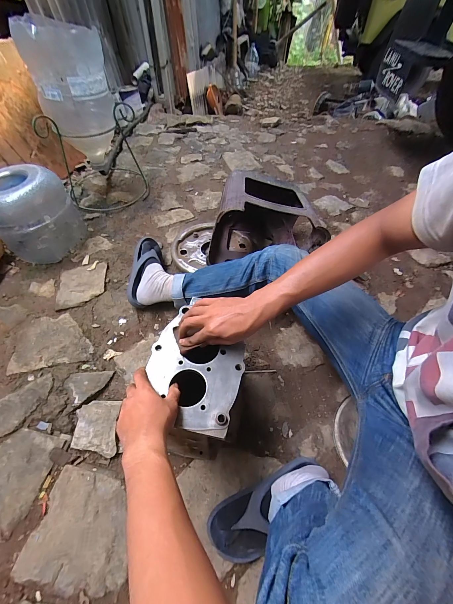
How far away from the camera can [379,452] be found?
1.098ft

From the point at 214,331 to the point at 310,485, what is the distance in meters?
0.278

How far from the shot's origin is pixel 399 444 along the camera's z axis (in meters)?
0.339

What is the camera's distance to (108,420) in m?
0.607

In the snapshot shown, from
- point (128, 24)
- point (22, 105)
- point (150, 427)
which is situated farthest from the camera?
point (128, 24)

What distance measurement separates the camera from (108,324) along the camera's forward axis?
77.4 centimetres

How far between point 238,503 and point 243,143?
1.730 m

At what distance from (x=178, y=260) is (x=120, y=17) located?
1713 millimetres

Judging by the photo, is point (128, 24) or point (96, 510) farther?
point (128, 24)

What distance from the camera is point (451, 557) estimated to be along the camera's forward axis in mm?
202

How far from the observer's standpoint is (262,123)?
5.821ft

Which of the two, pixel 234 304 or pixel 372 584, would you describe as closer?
pixel 372 584

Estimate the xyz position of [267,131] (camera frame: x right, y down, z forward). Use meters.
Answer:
(0.268, -1.124, 1.686)

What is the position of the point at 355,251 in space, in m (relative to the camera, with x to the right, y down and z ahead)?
(0.194, -0.076, 0.384)

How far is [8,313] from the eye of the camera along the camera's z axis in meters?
0.785

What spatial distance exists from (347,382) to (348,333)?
98 millimetres

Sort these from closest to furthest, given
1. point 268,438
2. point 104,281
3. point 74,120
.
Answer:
point 268,438 → point 104,281 → point 74,120

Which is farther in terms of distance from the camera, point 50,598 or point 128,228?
point 128,228

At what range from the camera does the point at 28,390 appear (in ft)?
2.108

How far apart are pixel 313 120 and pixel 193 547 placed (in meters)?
2.207

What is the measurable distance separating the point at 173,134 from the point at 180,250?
1.072m

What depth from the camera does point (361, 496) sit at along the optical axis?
0.264 meters

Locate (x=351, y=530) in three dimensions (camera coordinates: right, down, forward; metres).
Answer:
(0.105, 0.193, 0.215)
